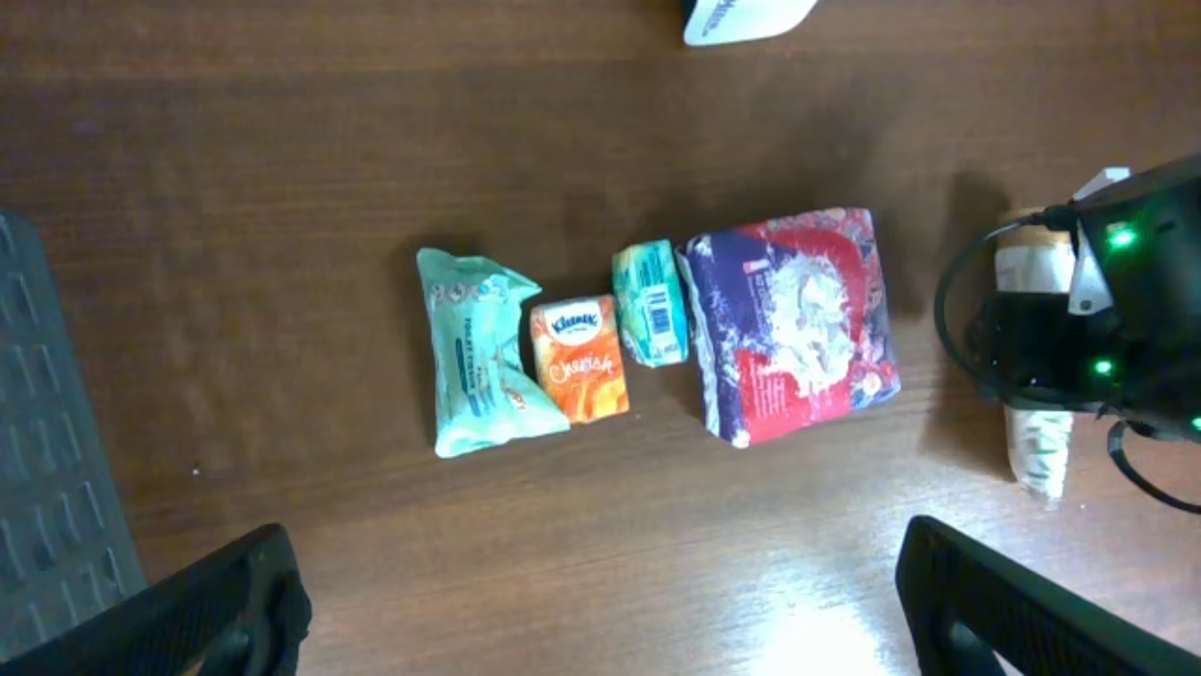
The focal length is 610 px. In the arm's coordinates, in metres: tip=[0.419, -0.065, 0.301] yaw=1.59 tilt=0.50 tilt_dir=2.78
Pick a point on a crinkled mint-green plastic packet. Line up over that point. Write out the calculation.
Crinkled mint-green plastic packet: at (498, 410)
Spot straight below the gripper: (509, 398)
Error right in the picture ~ -0.006 m
Error up in the picture ~ -0.007 m
Picture right, in the arm's axes = (cos(yaw), sin(yaw)) = (cos(1.59), sin(1.59)) = (-0.019, 1.000)
Picture up, in the arm's axes = (-sin(yaw), cos(yaw)) = (-1.000, -0.019)
Move = error right * picture right + error up * picture up = -0.006 * (-0.019, 1.000) + (-0.007) * (-1.000, -0.019) = (0.007, -0.006) m
Goal = tip + move = (0.419, -0.065) + (0.007, -0.006) = (0.426, -0.071) m
Length of the move = sqrt(0.007**2 + (-0.006)**2) = 0.009 m
Already lined up (within 0.02 m)? 0.009 < 0.02, so yes
